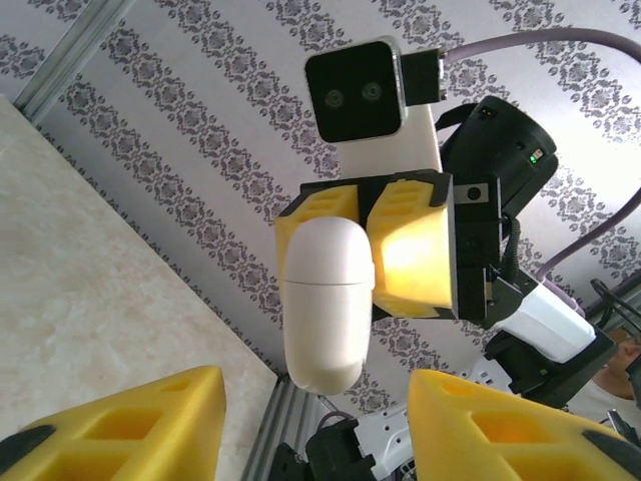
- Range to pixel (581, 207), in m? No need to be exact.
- Roughly 0.69 metres.
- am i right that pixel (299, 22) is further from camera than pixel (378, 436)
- Yep
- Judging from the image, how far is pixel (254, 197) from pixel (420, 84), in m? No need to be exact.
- approx 0.60 metres
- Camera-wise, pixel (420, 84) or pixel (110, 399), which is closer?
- Looks like pixel (110, 399).
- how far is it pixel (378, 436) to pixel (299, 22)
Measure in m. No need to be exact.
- Roughly 0.66 metres in a straight line.
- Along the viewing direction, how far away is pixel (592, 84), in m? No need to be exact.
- About 0.65 metres.
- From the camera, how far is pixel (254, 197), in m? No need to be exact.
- Maybe 0.75 metres.
